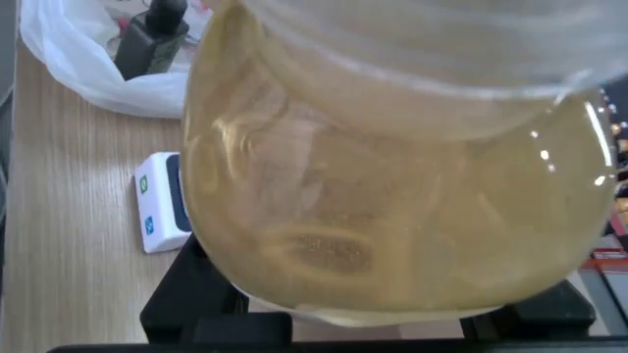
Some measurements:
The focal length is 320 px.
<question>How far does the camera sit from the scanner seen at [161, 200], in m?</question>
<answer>0.310m</answer>
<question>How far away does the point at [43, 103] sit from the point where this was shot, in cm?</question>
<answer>32.9cm</answer>
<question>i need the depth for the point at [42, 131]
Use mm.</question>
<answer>318mm</answer>
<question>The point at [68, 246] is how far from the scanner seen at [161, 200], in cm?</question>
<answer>9.1cm</answer>
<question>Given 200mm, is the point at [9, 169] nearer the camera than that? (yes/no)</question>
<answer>no</answer>
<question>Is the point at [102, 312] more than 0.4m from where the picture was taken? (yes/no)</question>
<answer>no</answer>
